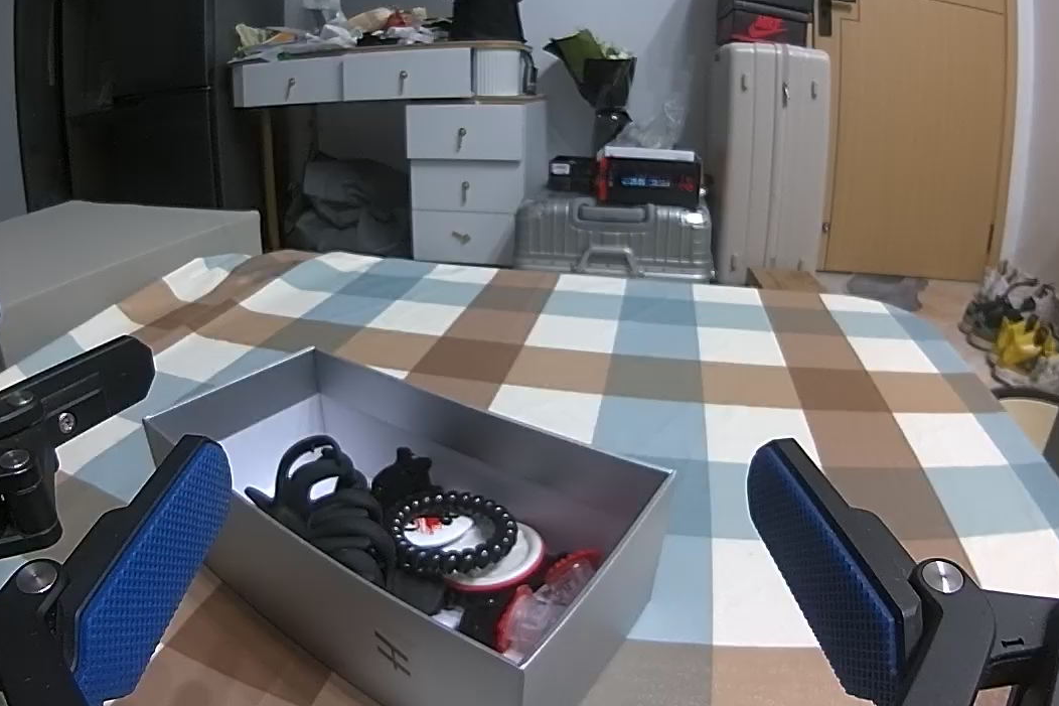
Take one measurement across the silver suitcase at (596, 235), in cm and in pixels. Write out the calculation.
Real span ≈ 46.3 cm
Endpoints: (516, 230), (710, 244)
Span in pixels = √((710 − 516)² + (244 − 230)²) = 195 px
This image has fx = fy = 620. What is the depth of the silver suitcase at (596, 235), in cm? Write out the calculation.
Distance from the camera = focal length × real span ÷ span in pixels = 620 × 46.3 ÷ 195 = 147.2 cm
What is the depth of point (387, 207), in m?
2.017
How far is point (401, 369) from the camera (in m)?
0.411
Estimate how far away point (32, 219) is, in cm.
69.4
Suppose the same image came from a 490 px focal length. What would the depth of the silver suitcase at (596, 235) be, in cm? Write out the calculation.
Distance from the camera = focal length × real span ÷ span in pixels = 490 × 46.3 ÷ 195 = 116.3 cm
